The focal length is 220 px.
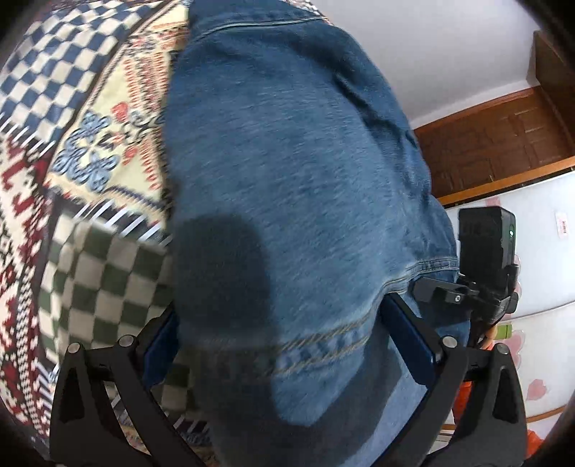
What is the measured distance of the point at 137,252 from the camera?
0.076 m

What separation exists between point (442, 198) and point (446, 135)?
0.978 meters

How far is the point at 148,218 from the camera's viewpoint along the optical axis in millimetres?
79

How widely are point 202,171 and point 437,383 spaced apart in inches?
4.05

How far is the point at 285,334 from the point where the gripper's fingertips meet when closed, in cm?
6.8

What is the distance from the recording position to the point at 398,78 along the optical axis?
126.8cm

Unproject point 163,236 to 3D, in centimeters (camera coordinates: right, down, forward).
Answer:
(-5.3, 0.2, 8.2)

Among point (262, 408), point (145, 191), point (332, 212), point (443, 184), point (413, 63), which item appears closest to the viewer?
point (262, 408)

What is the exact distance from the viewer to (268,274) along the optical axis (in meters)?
0.066

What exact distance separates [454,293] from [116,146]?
0.216m

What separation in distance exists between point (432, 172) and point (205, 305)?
2049 mm

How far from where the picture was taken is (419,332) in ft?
0.217

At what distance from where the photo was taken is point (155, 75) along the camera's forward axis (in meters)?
0.093

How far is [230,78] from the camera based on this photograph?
77 mm

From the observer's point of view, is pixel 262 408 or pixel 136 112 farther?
pixel 136 112

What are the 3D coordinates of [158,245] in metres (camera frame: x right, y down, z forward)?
(-0.055, 0.006, 0.081)

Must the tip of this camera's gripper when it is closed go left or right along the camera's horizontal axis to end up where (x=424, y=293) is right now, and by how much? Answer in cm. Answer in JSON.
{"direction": "right", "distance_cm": 9.4}

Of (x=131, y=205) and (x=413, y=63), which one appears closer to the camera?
(x=131, y=205)

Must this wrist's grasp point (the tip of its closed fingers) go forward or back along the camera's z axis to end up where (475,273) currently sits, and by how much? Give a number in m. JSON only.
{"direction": "forward", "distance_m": 0.053}

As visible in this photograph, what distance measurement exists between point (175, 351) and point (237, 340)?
0.115 feet

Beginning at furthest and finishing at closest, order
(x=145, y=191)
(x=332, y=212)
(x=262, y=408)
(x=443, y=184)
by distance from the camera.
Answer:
(x=443, y=184)
(x=332, y=212)
(x=145, y=191)
(x=262, y=408)

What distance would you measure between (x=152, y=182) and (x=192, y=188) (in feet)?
0.091

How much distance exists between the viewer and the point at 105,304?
64 mm

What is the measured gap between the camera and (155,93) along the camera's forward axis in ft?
0.292

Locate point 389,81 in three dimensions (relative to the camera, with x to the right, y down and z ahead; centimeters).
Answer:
(79.7, -118.4, 131.9)

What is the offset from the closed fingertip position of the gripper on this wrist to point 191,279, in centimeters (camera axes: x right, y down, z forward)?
(-3.2, -1.9, -6.4)
